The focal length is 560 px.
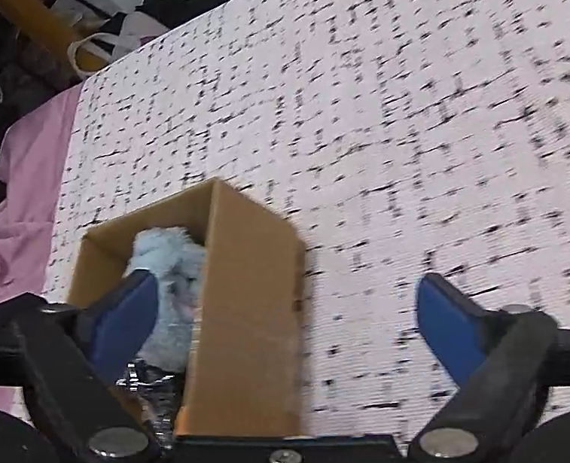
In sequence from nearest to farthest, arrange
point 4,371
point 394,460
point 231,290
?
point 394,460 < point 4,371 < point 231,290

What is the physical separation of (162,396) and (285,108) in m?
0.28

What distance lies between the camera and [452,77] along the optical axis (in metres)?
0.40

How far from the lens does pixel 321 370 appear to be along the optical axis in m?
0.35

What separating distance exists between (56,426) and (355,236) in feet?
1.11

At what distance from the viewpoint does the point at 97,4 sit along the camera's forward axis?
1.72m

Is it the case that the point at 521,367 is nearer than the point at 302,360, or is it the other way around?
the point at 521,367

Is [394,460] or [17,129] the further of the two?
[17,129]

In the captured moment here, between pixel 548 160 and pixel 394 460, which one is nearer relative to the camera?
pixel 394 460

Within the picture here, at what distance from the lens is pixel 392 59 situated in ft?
1.48

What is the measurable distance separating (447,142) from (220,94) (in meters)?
0.28

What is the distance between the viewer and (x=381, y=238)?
14.94 inches

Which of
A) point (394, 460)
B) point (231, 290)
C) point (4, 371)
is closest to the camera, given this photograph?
point (394, 460)

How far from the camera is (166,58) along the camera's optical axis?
2.222 feet

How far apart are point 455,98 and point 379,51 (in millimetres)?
103

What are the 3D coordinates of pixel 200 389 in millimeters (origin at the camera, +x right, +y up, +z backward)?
(-42, -80, -273)

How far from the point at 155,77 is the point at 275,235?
39.7 cm

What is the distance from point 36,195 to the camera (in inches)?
28.37

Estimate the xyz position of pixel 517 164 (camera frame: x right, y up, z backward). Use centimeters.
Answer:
(15.1, 4.0, -34.3)

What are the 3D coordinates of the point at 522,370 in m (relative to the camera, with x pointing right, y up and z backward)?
(0.035, -0.021, -0.077)

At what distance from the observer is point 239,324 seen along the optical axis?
1.014 feet

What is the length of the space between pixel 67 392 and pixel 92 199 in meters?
0.58

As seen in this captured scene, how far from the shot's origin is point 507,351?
8.2 cm
